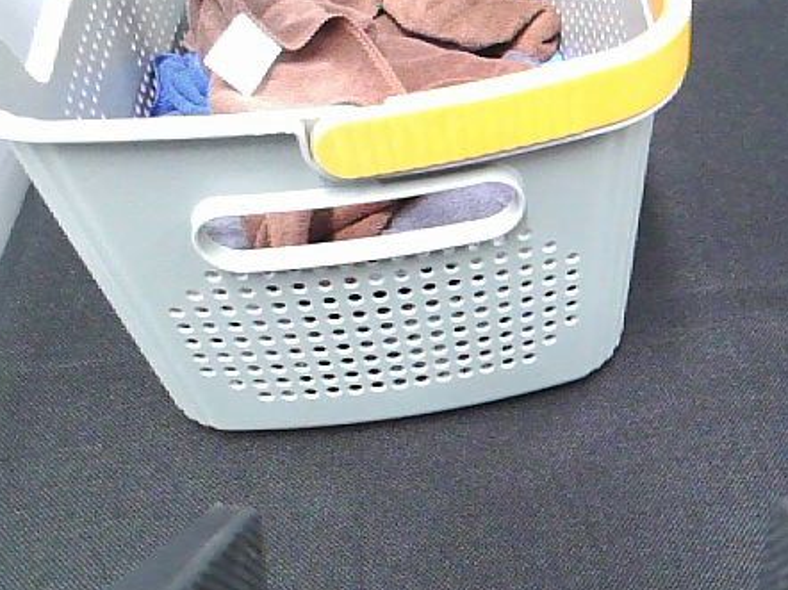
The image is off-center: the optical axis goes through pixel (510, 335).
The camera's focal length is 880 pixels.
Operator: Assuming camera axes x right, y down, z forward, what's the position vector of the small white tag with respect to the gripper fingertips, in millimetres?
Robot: -131, -171, 323
